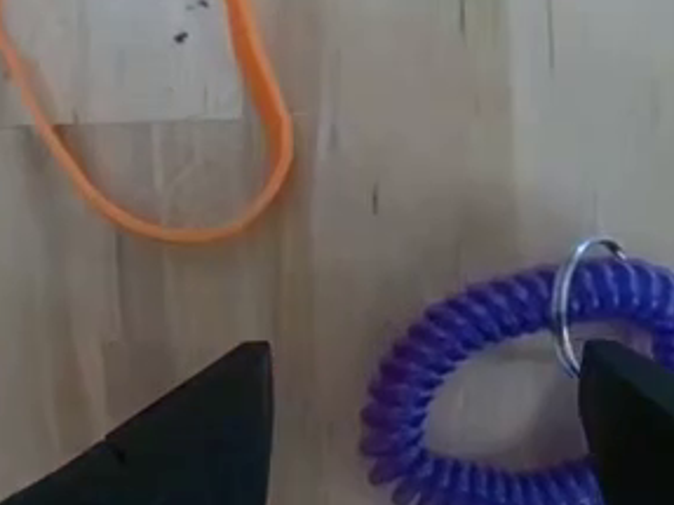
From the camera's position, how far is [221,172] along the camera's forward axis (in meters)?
0.120

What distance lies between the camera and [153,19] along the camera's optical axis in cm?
11.7

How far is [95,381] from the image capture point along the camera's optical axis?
0.391 ft

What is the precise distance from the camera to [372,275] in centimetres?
12.3

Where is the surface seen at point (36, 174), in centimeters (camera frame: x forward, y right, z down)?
(11.7, -4.5, -1.2)

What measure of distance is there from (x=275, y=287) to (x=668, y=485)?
64mm

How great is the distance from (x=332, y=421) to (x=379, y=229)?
1.26 inches

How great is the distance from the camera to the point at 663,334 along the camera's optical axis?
4.78 inches

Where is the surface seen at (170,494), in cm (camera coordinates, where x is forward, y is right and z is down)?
(6.4, -1.4, 2.0)

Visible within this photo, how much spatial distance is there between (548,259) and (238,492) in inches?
2.64

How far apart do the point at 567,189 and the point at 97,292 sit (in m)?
0.078

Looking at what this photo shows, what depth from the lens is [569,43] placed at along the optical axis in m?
0.125

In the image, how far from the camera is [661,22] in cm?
12.7

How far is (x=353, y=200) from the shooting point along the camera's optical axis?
0.122 m

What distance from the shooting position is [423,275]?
0.407 feet

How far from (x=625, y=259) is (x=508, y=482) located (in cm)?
4.1

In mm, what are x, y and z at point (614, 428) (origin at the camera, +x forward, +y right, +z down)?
(93, 34, 22)

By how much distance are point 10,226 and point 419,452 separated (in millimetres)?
72
